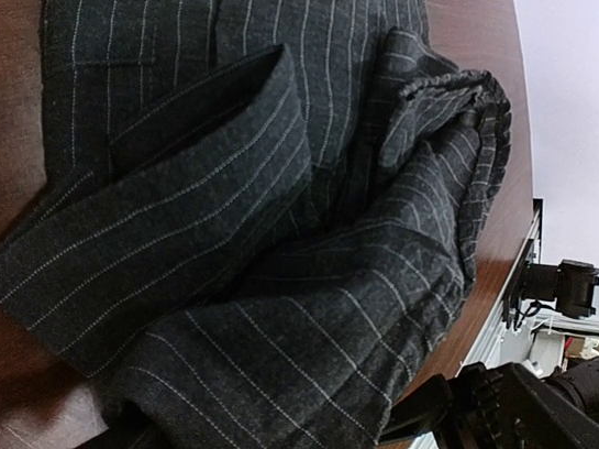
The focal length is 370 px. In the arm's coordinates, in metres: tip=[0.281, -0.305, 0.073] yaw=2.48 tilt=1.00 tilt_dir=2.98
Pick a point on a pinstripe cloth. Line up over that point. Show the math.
Pinstripe cloth: pixel (244, 245)
Going straight down, the gripper lands at: (351, 385)
Offset right in the picture ≈ -0.003 m
Offset up in the picture ≈ 0.037 m
Picture right, in the arm's axes = (cos(yaw), sin(yaw)) = (cos(2.48), sin(2.48)) = (-0.789, 0.614)
Picture up, in the arm's axes = (-sin(yaw), cos(yaw)) = (-0.614, -0.789)
Move = offset right · picture right + offset up · picture up = -0.003 · (-0.789, 0.614) + 0.037 · (-0.614, -0.789) = (-0.020, -0.031) m
Target = tip + move = (0.281, -0.305) + (-0.020, -0.031) = (0.261, -0.336) m
Distance to move = √((-0.020)² + (-0.031)²) = 0.037 m
Lined up before moving (within 0.02 m)? 0.037 ≥ 0.02, so no
